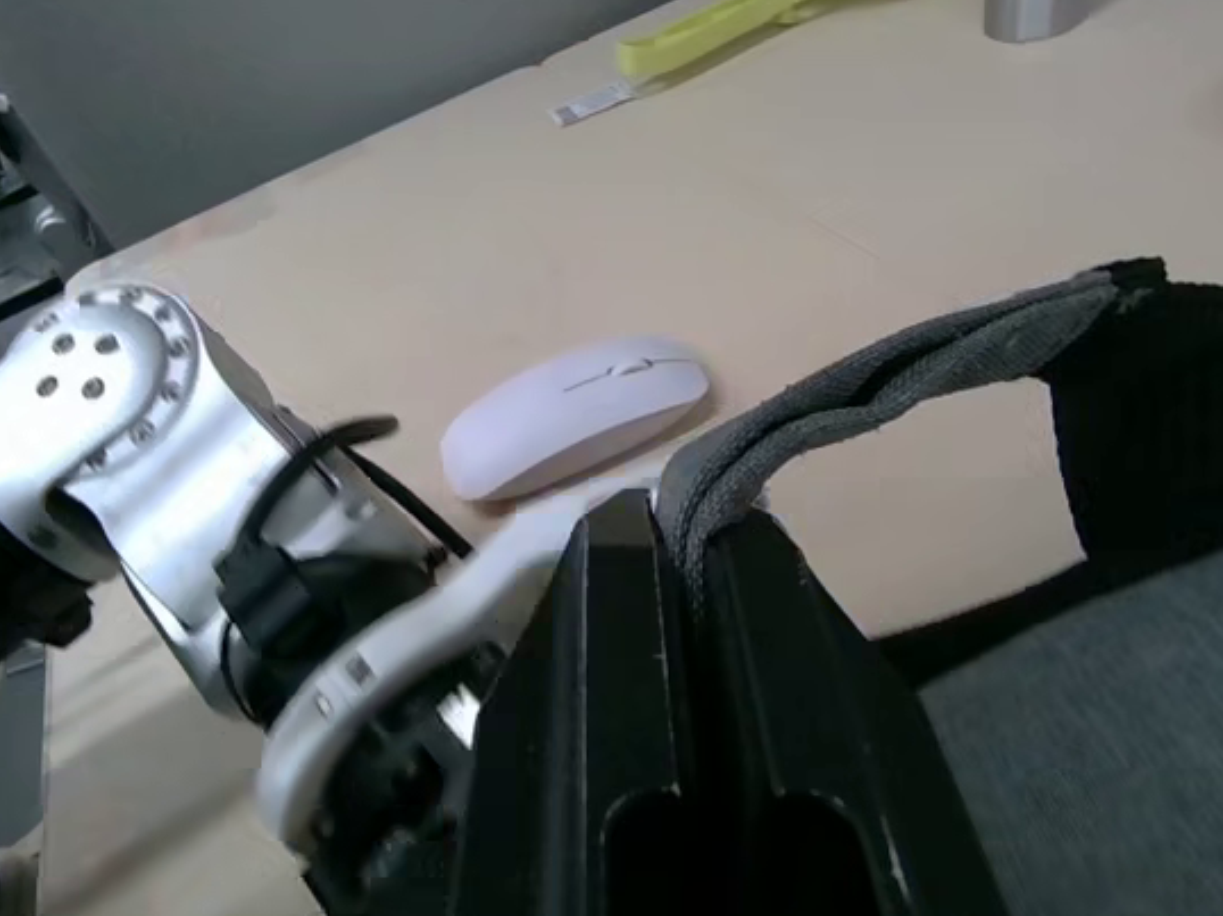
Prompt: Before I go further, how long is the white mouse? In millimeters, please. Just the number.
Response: 106

